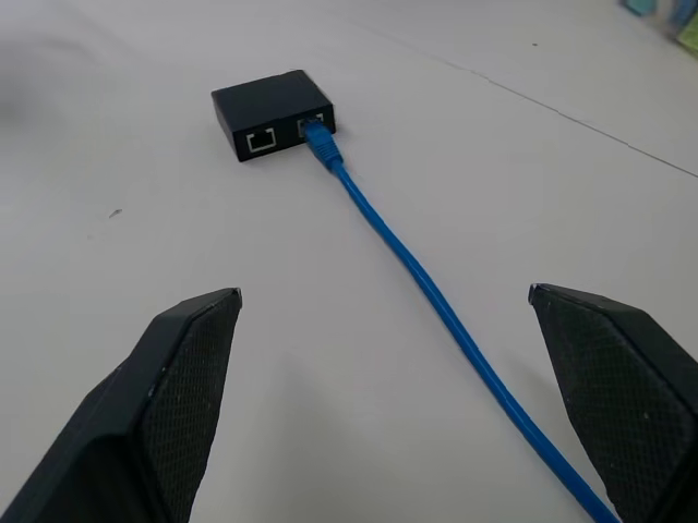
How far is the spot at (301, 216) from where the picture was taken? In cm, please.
Roughly 19.8 cm from the viewpoint.
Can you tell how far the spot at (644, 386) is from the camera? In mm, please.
The camera is 64 mm from the spot at (644, 386).
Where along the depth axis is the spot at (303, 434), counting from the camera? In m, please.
The spot at (303, 434) sits about 0.115 m away.
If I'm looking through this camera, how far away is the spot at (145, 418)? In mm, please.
58 mm or so.
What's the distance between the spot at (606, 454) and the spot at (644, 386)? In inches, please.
The distance is about 0.7 in.
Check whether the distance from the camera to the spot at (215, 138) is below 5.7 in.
no
